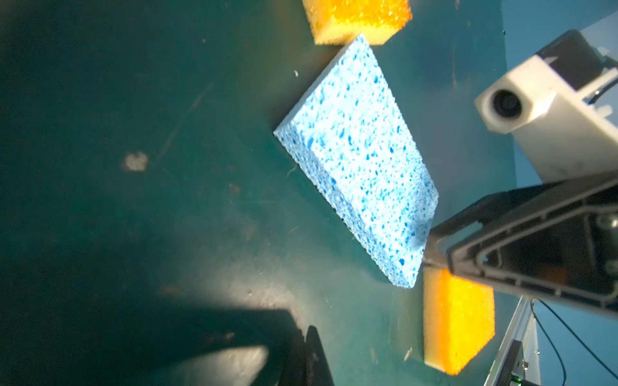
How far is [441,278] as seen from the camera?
0.545 feet

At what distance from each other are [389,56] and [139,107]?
6.35 inches

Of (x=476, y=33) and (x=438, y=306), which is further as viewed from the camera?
(x=476, y=33)

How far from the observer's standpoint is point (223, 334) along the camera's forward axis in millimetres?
79

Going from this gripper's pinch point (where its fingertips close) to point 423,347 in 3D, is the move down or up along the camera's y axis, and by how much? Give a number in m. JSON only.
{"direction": "down", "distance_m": 0.048}

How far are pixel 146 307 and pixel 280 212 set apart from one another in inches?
2.15

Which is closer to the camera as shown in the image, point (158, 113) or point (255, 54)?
point (158, 113)

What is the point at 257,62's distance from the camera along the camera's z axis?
0.299 ft

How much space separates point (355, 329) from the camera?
0.12m

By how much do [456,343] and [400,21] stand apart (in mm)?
206

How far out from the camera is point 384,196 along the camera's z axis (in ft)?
0.38

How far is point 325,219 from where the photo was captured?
0.11 metres

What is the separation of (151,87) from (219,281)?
6.4 cm

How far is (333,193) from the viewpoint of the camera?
103 mm

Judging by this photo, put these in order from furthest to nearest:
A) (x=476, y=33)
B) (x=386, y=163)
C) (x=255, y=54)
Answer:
(x=476, y=33) > (x=386, y=163) > (x=255, y=54)

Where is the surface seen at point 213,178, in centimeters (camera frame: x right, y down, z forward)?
(-3.3, -1.1, 7.9)

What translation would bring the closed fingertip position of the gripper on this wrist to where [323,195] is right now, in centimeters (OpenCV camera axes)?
(1.0, -5.9, 1.7)

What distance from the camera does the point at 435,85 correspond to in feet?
0.67

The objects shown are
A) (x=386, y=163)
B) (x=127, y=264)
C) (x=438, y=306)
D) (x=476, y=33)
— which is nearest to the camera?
(x=127, y=264)

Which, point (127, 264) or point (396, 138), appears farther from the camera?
point (396, 138)

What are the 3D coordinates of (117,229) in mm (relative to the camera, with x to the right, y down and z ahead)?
(-54, 4, 62)

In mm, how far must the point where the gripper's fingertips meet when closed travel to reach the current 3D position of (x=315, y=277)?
25

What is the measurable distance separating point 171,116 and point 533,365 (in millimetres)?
767

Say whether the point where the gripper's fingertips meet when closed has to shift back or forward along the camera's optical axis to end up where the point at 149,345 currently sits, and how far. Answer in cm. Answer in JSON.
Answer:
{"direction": "back", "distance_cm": 2.9}

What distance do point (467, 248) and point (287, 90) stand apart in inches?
4.79

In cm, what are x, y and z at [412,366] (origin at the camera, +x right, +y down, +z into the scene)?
(8.0, 10.6, 16.0)

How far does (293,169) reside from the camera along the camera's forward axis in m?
0.10
